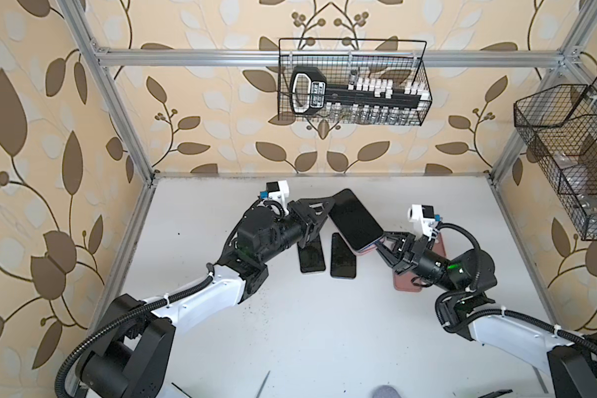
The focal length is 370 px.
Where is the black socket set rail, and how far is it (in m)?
(310, 90), 0.842 m
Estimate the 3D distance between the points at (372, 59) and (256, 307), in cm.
69.1
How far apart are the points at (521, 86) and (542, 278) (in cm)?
54.2
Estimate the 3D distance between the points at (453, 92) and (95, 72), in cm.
96.6
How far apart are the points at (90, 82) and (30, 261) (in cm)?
49.4
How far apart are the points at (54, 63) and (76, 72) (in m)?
0.079
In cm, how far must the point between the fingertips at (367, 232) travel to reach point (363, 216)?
3.3
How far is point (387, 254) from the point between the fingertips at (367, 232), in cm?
5.9
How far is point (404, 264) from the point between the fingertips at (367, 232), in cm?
9.5
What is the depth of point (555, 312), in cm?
96.7
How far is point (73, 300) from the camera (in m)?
0.874
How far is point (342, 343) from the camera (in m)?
0.877
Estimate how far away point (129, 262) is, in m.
1.046
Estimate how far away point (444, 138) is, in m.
1.141
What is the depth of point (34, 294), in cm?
75.8
